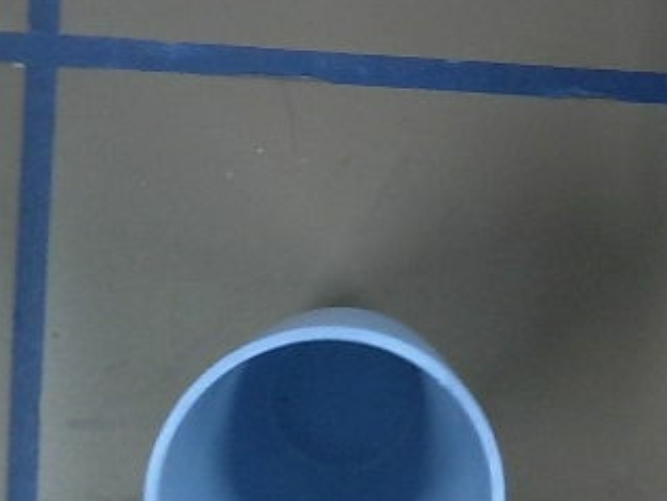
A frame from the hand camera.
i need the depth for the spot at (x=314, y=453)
32 centimeters
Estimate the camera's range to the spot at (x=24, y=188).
32 centimeters
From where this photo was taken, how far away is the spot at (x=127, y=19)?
31 centimeters
